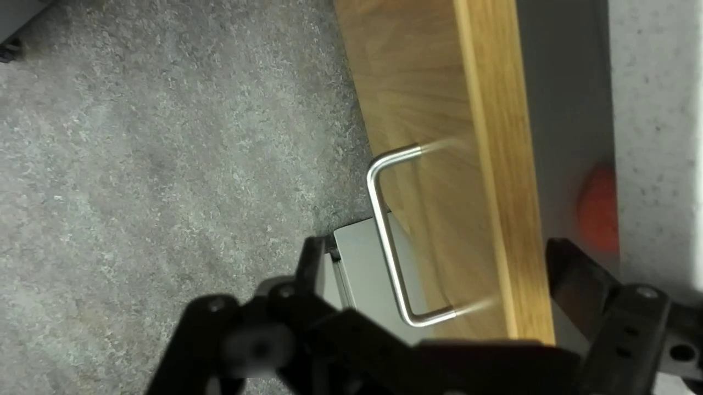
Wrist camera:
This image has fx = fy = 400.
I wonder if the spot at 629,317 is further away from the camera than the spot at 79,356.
No.
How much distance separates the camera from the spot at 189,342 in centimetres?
~9.4 cm.
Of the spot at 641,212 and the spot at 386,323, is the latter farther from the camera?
Yes.
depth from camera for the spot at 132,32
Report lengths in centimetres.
~84.9 cm.
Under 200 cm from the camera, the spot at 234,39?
Yes.
